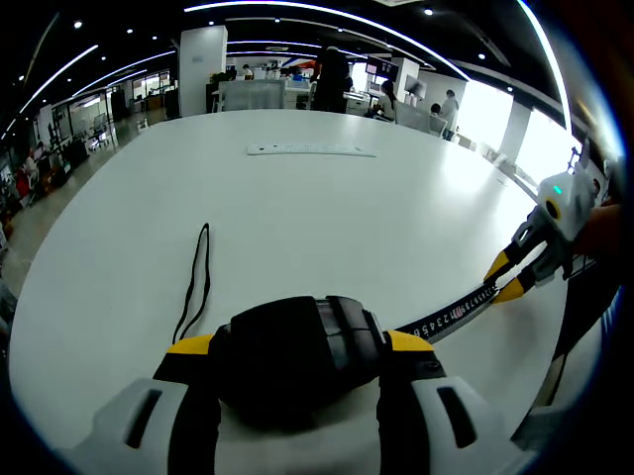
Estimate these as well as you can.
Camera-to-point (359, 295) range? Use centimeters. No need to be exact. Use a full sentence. Point (359, 295) is at a depth of 18 cm.
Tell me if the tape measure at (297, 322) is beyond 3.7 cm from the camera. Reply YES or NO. YES
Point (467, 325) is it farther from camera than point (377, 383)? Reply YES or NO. YES
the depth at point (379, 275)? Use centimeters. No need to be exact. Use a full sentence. Measured from the camera, point (379, 275) is 20 cm away.
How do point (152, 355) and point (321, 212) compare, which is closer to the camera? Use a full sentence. From the camera's viewpoint, the closer of point (152, 355) and point (321, 212) is point (152, 355).
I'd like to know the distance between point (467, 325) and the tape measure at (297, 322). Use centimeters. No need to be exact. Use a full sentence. A straight line from point (467, 325) to the tape measure at (297, 322) would be 20 cm long.
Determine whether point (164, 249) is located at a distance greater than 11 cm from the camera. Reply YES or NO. YES
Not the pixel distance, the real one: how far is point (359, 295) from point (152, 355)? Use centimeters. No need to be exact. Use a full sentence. Going straight from point (359, 295) to point (152, 355) covers 19 cm.
